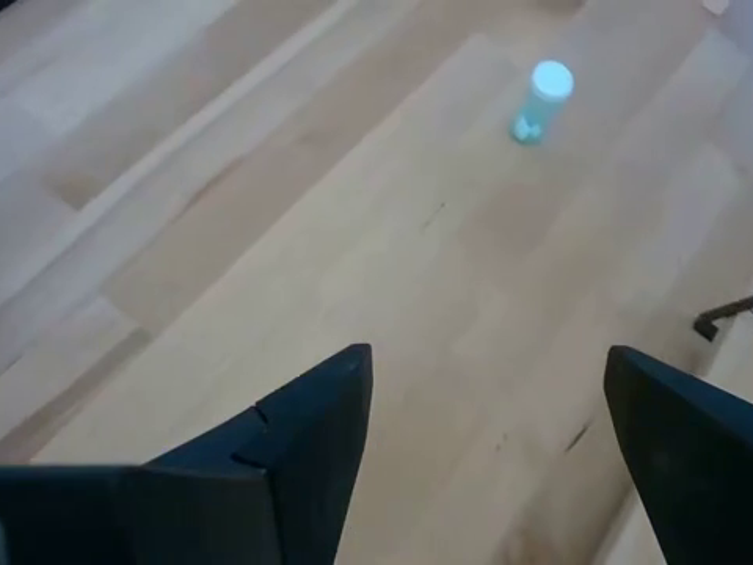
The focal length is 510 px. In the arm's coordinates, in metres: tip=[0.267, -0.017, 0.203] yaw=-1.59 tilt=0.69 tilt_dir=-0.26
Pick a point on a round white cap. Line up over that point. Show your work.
Round white cap: at (551, 76)
Going straight down, the gripper lands at: (393, 428)
Offset right in the image ≈ 0.087 m
Offset up in the image ≈ 0.213 m
Image right, in the arm's axes = (cos(yaw), sin(yaw)) = (cos(-1.59), sin(-1.59)) = (-0.019, -1.000)
Image up, in the arm's axes = (-sin(yaw), cos(yaw)) = (1.000, -0.019)
Move = offset right × image right + offset up × image up = 0.087 × (-0.019, -1.000) + 0.213 × (1.000, -0.019) = (0.211, -0.091) m
Goal = tip + move = (0.267, -0.017) + (0.211, -0.091) = (0.478, -0.108) m
Length of the move = √(0.211² + (-0.091)²) = 0.230 m
Lined up before moving (within 0.02 m)? 0.230 ≥ 0.02, so no
